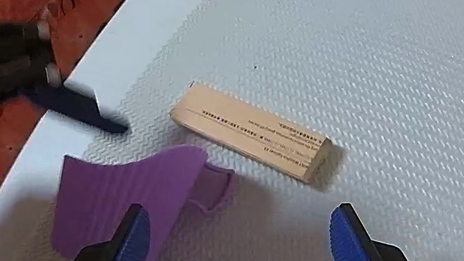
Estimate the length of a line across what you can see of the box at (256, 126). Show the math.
Real size ~ 2.8 cm
Opposite edges: (243, 156), (264, 109)
Size in the image = sqrt((264 - 243)**2 + (156 - 109)**2) = 51 px
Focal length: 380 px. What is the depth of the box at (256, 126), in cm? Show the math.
Distance from the camera = focal length * real size / size in the image = 380 * 2.8 / 51 = 20.9 cm
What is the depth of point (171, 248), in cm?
19.5
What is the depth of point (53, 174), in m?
0.239
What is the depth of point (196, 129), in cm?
21.0
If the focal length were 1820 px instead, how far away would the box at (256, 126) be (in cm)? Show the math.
Distance from the camera = focal length * real size / size in the image = 1820 * 2.8 / 51 = 99.9 cm
